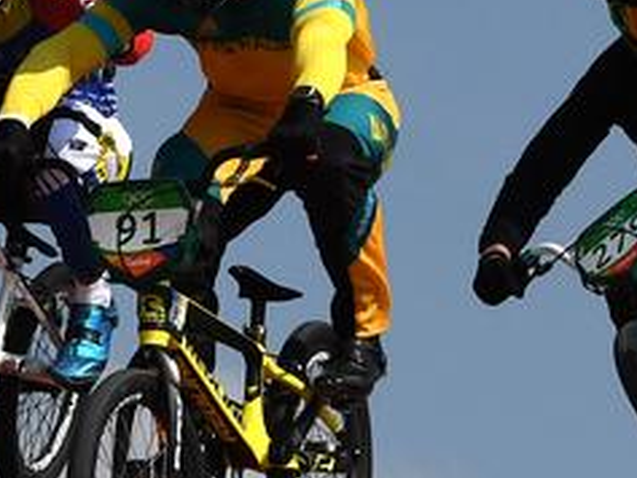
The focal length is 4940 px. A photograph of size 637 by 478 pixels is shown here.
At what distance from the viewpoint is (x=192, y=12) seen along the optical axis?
22.8 meters

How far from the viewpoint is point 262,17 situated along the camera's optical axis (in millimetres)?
22845

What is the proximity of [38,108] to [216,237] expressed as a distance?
1055 mm

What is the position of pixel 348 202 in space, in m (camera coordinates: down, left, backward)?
(-0.16, -0.13, -22.31)

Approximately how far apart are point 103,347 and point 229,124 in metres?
1.36

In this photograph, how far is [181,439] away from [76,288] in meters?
2.24

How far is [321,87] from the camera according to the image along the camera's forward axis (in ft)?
71.1

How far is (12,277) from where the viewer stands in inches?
946

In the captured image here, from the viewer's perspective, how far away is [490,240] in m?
22.2

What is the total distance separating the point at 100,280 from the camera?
78.4 ft

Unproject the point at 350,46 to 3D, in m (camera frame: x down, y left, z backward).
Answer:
(-0.89, -0.15, -22.84)

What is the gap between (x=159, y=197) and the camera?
21458 millimetres

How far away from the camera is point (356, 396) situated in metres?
23.1

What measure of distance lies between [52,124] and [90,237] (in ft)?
1.97

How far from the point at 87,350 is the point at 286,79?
173 cm

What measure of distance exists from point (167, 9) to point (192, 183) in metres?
1.25

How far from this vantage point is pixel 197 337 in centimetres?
2223

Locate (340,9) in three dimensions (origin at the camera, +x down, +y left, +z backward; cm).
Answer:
(-104, -10, -2234)
